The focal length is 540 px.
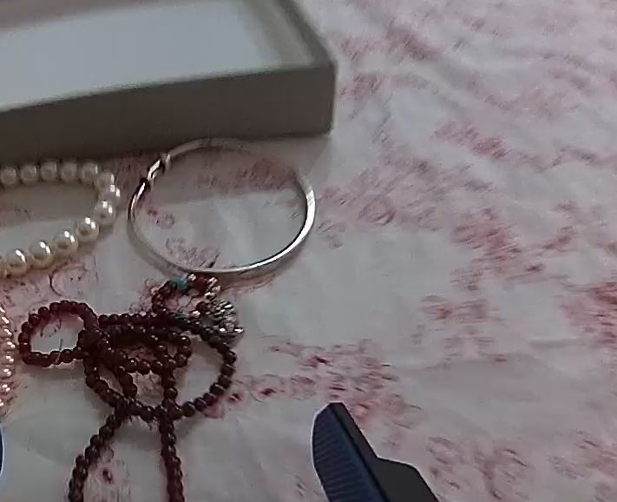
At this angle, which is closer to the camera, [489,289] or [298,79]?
[489,289]

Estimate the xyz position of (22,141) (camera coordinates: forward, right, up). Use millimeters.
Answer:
(194, -115, 47)

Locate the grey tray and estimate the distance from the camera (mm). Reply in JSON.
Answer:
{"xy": [30, 122], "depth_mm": 189}

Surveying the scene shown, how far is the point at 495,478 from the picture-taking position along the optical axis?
13.7cm

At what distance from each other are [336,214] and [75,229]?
0.10 m

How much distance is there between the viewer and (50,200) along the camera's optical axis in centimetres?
19.7

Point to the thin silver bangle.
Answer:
(221, 217)

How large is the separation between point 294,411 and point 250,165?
0.11 m

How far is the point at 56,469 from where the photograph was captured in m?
0.13

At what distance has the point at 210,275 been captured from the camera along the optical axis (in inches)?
6.93

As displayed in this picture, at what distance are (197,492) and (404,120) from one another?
191 mm

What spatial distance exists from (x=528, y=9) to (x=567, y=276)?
30.1 cm

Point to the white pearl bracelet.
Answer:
(30, 217)

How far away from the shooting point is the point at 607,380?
0.16m

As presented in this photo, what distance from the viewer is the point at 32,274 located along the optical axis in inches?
6.75

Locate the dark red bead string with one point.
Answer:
(134, 382)

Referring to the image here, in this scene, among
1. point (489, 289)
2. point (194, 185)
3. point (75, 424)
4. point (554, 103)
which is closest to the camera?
point (75, 424)

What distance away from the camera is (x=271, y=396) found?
149mm

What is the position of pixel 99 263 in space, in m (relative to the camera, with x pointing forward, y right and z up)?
(0.177, -0.073, -0.004)

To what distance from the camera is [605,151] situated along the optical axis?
0.26 meters

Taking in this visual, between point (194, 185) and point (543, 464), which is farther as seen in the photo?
point (194, 185)
